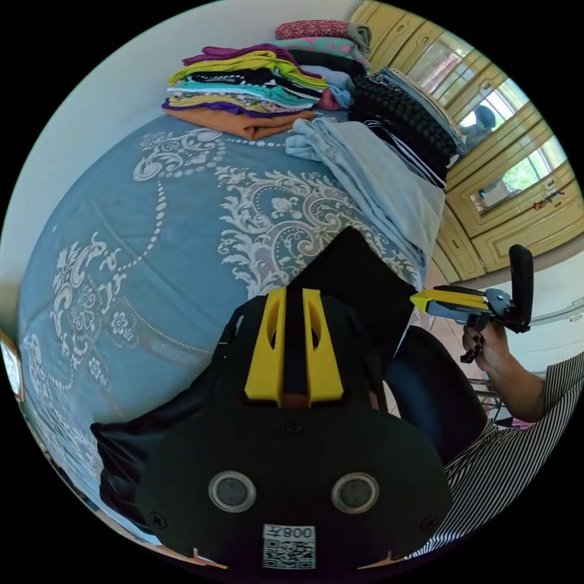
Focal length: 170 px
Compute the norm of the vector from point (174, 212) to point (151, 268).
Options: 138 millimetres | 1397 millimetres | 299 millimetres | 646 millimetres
138 millimetres
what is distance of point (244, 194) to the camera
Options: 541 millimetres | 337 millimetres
337 millimetres
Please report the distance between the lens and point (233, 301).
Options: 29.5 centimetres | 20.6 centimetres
29.5 centimetres
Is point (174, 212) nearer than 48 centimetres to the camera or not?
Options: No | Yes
Yes
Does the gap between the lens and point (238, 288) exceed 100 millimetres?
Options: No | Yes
Yes
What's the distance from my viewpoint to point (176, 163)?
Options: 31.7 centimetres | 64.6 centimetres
31.7 centimetres
